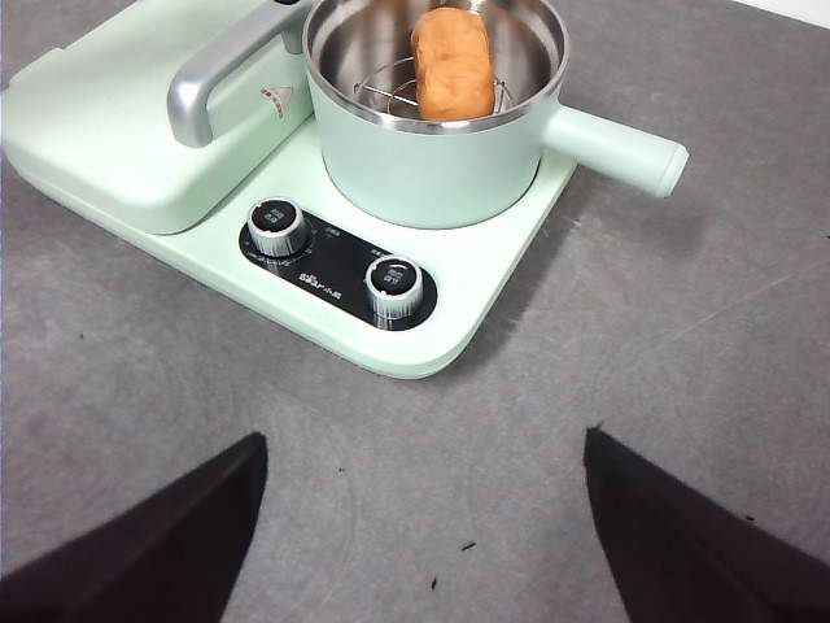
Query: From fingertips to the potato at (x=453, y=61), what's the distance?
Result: 0.283 m
